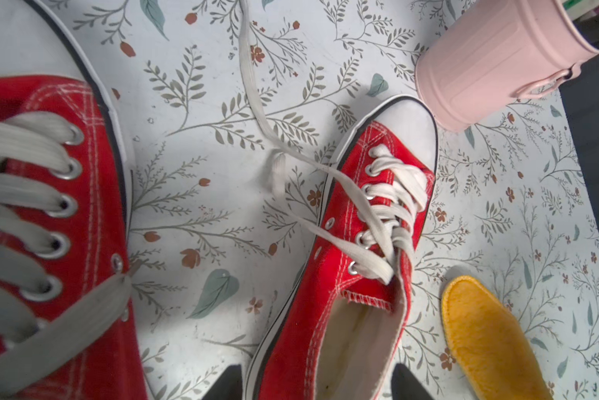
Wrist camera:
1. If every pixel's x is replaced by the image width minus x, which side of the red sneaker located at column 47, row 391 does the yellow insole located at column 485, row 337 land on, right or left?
left
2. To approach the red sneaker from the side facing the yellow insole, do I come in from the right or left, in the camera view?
right
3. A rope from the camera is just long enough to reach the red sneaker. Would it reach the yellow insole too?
no
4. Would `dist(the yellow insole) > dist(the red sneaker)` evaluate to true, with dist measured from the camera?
yes
